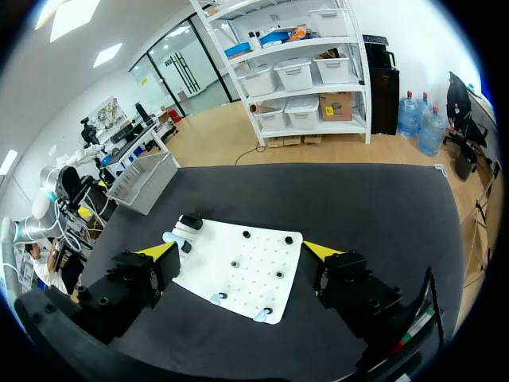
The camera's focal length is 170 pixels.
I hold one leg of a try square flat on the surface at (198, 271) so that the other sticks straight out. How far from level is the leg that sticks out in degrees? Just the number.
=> 89
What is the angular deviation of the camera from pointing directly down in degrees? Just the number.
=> 45
